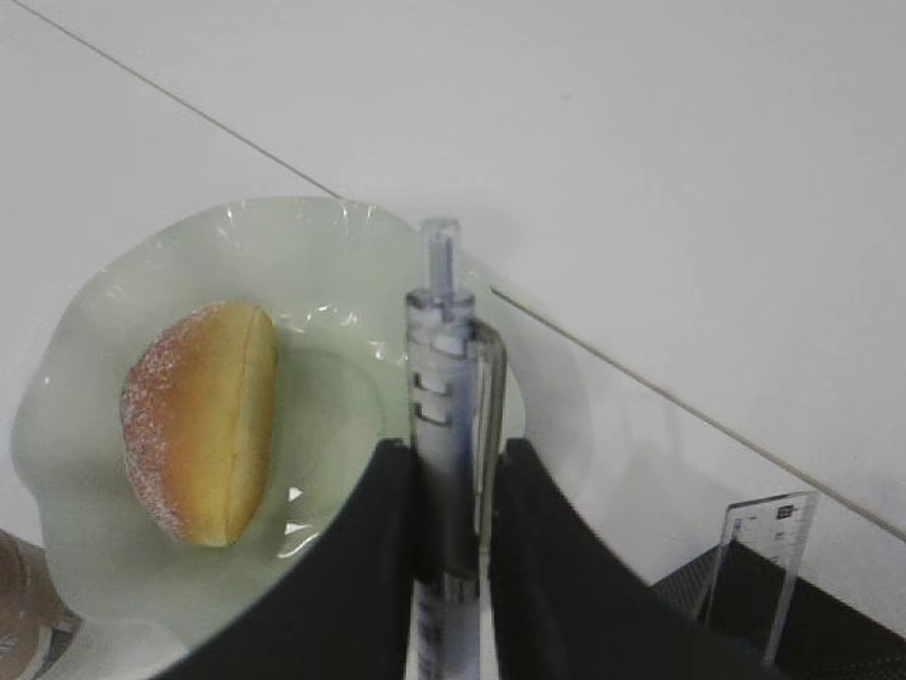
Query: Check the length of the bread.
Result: 10.6 centimetres
